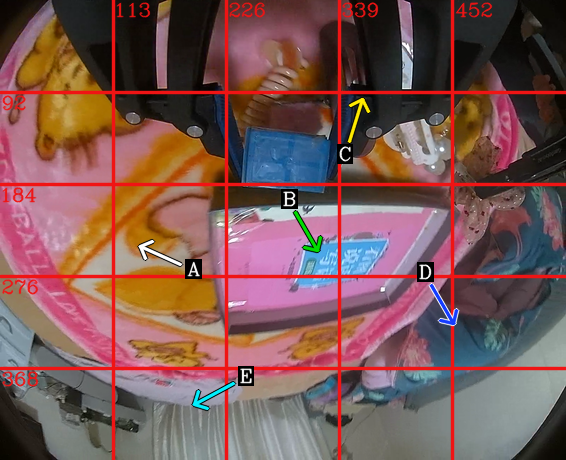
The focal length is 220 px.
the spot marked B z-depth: 25.4 centimeters.
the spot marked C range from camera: 6.1 centimeters.
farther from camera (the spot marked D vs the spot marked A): The spot marked D.
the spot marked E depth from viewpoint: 108.7 centimeters.
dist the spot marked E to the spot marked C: 181.8 centimeters.
